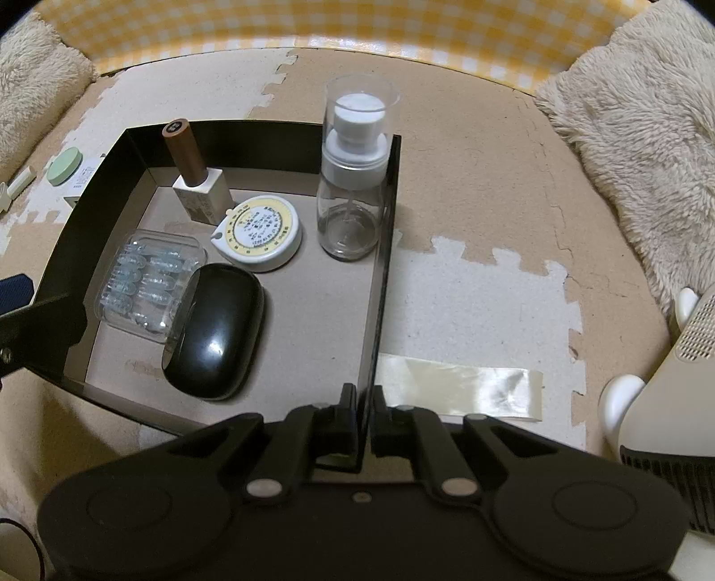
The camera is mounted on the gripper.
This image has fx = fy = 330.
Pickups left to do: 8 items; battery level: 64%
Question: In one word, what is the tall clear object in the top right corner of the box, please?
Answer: Bottle

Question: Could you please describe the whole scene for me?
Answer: A shallow box with dark sides sits on beige and white interlocking floor mats, holding a clear pump bottle, a brown-capped bottle, a round tape measure, a clear plastic container and a glossy black rounded object. Yellow checked fabric runs along the back, with fluffy cream material on both sides. Black gripper parts are visible at the bottom and left edges.

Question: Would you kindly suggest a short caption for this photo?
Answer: Small items in an open box

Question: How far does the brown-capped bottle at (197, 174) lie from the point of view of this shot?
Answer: 17.7 cm.

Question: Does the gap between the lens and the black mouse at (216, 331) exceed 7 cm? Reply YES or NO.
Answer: YES.

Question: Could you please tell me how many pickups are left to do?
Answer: 8 items

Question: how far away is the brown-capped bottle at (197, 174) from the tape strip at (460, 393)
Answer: 21.4 cm.

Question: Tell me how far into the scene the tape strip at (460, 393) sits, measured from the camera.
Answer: 19.4 cm.

